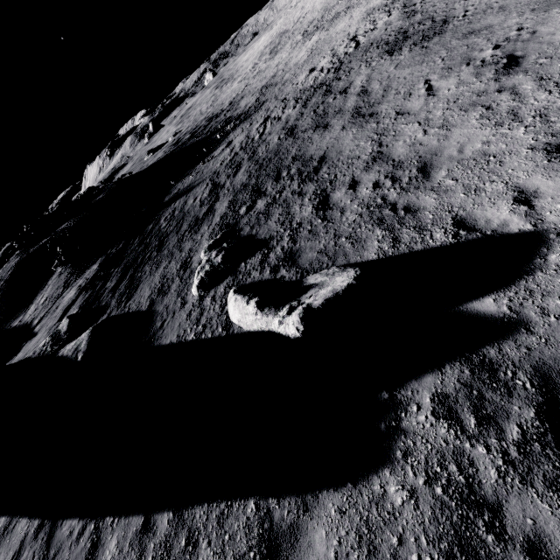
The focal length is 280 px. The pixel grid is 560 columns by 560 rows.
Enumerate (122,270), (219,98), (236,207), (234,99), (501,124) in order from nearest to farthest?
(501,124)
(236,207)
(122,270)
(234,99)
(219,98)

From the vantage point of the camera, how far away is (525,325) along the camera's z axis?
3918 millimetres

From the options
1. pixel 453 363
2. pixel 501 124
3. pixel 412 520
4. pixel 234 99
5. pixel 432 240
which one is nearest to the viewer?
pixel 412 520

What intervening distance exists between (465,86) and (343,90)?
679 centimetres

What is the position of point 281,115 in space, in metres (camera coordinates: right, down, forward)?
(0.08, -9.72, 16.59)

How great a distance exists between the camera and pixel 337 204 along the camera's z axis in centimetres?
813

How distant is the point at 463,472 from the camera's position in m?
3.36

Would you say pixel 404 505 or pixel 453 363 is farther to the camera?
pixel 453 363

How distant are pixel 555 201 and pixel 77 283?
20646mm

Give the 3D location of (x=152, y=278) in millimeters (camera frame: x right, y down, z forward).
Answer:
(-5421, -56, 11922)

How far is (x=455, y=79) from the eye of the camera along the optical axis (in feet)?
28.0

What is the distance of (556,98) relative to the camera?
594cm

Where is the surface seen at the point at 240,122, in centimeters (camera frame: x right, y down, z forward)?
(-312, -1237, 2194)

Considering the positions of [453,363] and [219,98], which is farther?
[219,98]

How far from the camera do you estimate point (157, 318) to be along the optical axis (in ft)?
31.2

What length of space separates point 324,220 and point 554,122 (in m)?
5.07

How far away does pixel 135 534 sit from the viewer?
514 cm

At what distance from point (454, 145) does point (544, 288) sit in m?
4.45

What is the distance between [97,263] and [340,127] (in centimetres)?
1573

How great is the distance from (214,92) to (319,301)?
81.5 m

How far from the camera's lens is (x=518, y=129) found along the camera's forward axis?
19.8ft

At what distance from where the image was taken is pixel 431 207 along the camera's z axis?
6.15 meters

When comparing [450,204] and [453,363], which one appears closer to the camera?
[453,363]
